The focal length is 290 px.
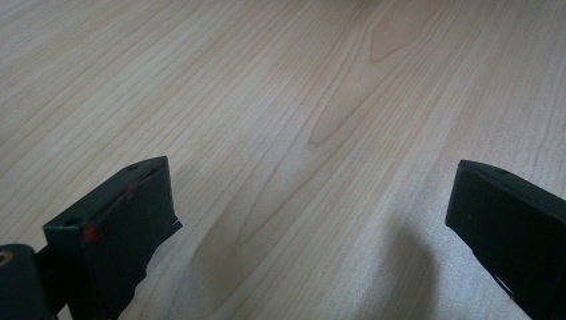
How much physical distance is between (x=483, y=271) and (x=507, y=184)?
4.5 cm

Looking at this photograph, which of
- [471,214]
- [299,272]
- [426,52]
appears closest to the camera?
[471,214]

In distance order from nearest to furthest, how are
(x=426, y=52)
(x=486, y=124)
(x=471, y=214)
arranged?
(x=471, y=214) → (x=486, y=124) → (x=426, y=52)

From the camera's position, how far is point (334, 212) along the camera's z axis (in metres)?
0.109

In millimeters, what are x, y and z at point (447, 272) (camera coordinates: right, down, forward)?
(56, 38, 97)

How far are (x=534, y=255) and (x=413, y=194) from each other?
0.164 ft

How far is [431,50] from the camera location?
146mm

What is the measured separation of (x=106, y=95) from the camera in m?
0.144

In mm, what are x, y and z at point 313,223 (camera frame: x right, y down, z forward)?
(12, 24, 108)

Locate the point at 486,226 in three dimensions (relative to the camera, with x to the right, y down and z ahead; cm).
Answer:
(5.3, 1.7, 7.4)

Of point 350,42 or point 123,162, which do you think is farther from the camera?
point 350,42

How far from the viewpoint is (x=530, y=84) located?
133 millimetres

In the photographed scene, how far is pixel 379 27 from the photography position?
156 mm

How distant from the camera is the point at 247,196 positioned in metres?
0.114

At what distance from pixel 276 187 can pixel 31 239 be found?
0.097 meters

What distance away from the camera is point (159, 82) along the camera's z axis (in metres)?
0.146

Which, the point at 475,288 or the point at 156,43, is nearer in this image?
the point at 475,288

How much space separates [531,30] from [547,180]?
0.293ft

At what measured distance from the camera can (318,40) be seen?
0.505ft

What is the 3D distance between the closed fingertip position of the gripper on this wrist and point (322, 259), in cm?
3.1

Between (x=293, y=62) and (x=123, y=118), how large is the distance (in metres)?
0.087

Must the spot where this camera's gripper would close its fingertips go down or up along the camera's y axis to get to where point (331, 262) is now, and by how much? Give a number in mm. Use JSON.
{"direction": "down", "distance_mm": 29}

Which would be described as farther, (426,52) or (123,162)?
(426,52)

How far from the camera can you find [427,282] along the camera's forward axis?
9.6cm

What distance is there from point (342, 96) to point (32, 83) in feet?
0.527

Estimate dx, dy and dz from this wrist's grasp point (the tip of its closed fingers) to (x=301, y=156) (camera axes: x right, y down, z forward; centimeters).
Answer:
(-0.3, -0.8, 0.9)

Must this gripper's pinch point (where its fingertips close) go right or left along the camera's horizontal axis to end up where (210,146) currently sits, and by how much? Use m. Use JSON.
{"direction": "left", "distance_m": 0.042}
